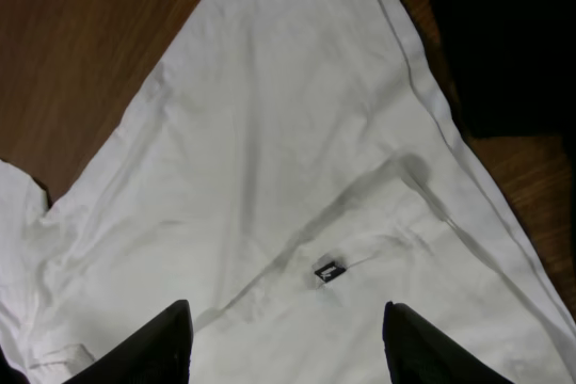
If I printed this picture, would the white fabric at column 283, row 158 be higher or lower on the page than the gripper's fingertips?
The white fabric at column 283, row 158 is higher in the picture.
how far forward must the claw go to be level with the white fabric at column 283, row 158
14.3 centimeters or so.
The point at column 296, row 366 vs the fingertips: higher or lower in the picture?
The point at column 296, row 366 is lower in the picture.
